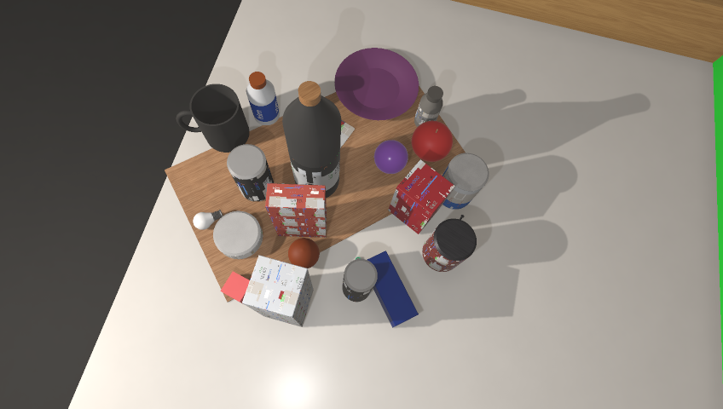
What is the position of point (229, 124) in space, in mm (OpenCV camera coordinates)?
(-239, -145, 808)

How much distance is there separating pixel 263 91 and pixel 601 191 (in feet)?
2.322

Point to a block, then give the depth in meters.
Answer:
(391, 291), 0.784 meters

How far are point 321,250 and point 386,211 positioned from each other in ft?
0.483

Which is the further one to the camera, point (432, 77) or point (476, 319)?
point (432, 77)

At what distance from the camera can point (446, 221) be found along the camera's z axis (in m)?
0.763

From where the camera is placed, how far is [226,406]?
2.449ft

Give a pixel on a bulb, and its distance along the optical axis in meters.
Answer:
[206,219], 0.817 meters

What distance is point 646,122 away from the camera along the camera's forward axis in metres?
0.981

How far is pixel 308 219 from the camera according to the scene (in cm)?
73.9

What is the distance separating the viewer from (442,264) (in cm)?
78.5

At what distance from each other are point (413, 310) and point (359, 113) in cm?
40.9

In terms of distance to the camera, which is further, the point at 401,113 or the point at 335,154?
the point at 401,113

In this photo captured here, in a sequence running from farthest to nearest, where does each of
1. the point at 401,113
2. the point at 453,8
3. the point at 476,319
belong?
the point at 453,8
the point at 401,113
the point at 476,319

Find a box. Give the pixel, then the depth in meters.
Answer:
[297, 210], 0.693 meters

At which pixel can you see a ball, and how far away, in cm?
(303, 252), 78.0 cm

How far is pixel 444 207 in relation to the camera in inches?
34.91

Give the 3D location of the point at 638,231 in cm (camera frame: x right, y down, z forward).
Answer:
(55.6, 5.4, 89.5)

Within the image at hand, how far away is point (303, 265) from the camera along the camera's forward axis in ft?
2.581

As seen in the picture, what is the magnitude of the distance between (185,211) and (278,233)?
186 mm

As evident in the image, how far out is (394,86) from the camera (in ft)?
3.162
